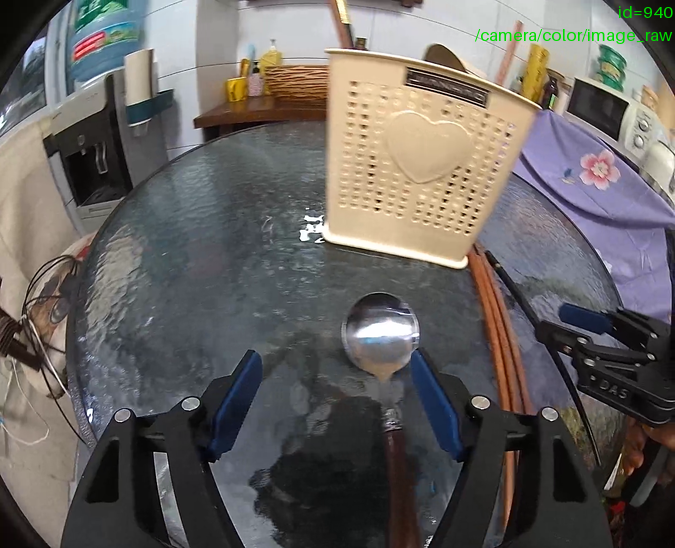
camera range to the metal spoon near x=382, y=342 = 142 mm
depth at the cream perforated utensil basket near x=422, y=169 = 154 mm
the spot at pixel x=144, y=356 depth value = 135 mm
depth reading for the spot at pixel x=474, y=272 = 204 mm
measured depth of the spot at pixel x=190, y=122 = 660 mm
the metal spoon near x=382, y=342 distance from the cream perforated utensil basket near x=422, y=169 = 114 mm
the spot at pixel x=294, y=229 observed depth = 232 mm
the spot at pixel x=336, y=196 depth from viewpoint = 188 mm
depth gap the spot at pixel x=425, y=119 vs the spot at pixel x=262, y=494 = 34 mm
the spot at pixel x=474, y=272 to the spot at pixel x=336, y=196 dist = 134 mm
